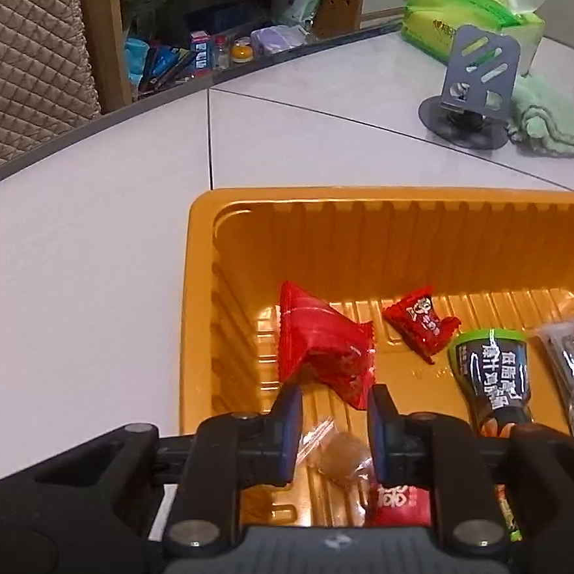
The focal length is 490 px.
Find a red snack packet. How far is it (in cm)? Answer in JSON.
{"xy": [412, 314], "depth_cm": 26.7}
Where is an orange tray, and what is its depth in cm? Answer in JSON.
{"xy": [506, 259], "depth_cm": 29.1}
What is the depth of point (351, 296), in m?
0.29
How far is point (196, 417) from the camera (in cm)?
16.7
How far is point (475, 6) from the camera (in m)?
0.45
